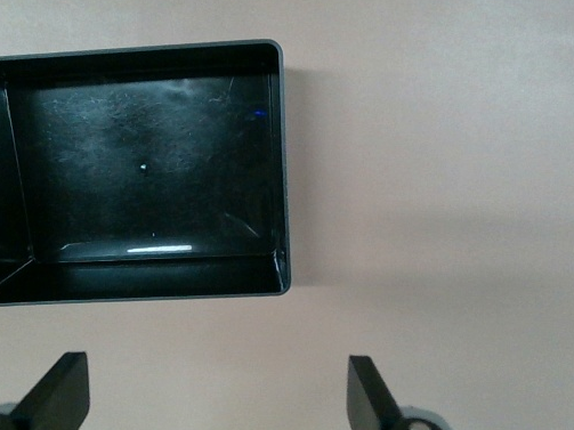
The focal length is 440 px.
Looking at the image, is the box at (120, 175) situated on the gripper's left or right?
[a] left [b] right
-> [a]
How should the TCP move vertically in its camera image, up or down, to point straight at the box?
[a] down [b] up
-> [b]
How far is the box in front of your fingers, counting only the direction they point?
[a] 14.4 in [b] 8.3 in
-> [a]
